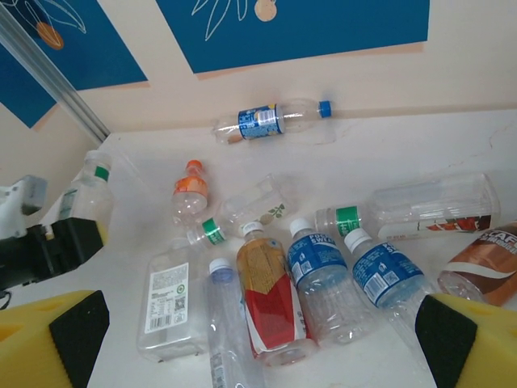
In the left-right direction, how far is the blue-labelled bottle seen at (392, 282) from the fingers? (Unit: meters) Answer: right 0.134 meters
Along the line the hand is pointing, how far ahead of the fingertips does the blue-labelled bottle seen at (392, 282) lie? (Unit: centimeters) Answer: 17.8 centimeters
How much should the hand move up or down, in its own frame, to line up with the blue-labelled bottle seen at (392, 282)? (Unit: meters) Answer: down 0.151 meters
